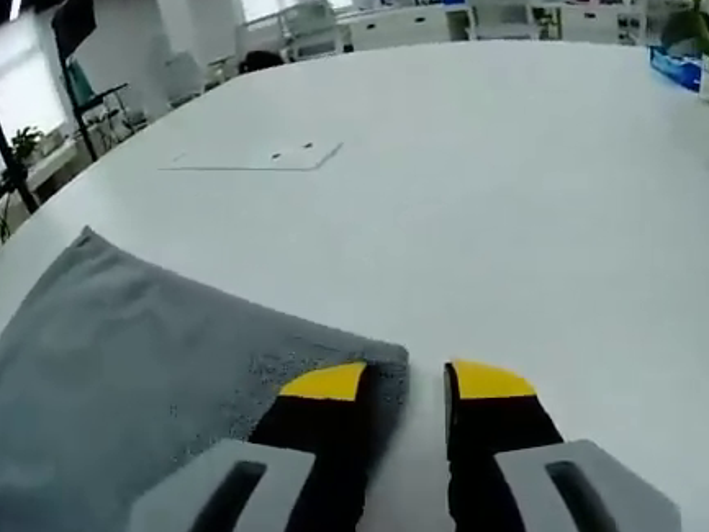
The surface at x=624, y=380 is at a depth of 101 mm.
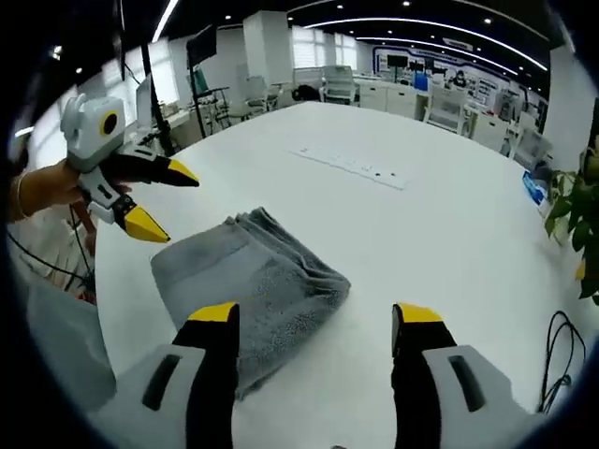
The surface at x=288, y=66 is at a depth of 3580 mm.
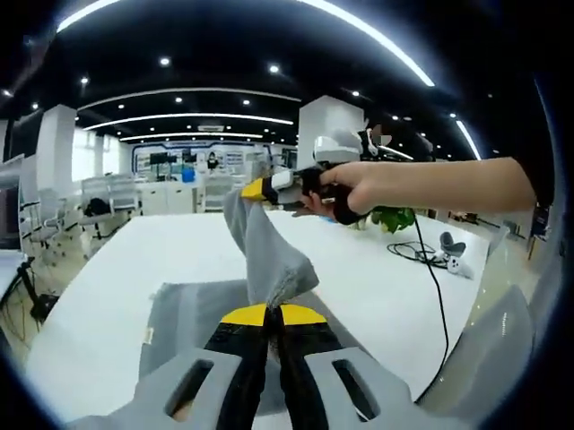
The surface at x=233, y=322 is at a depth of 87 mm.
